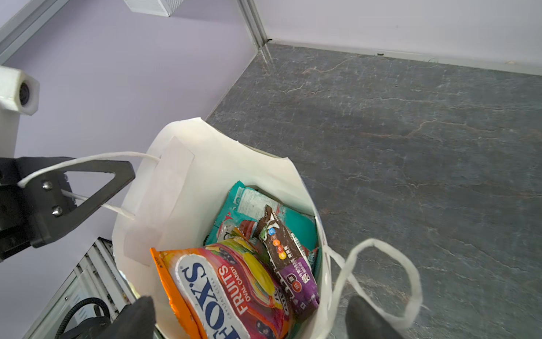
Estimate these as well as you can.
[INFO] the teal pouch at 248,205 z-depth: 13.3 inches
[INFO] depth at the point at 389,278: 14.9 inches
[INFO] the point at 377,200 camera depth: 17.2 inches
